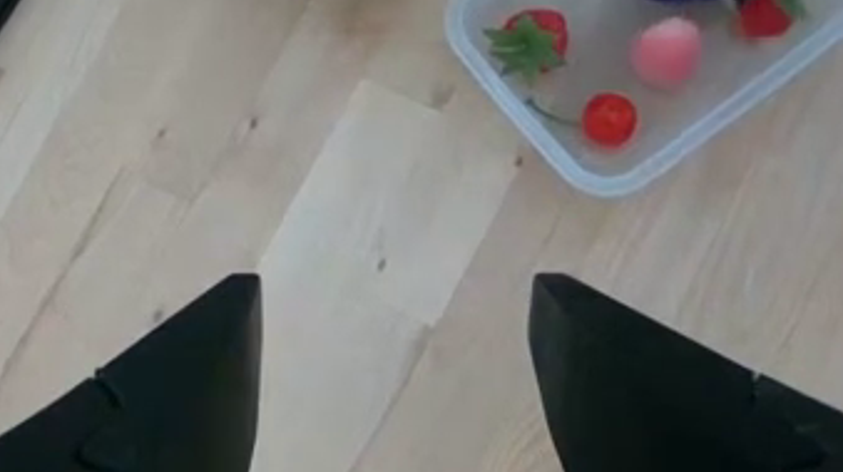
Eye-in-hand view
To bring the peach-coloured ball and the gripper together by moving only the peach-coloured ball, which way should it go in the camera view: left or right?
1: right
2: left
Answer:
2
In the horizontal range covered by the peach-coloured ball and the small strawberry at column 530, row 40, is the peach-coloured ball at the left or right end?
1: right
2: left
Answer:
1
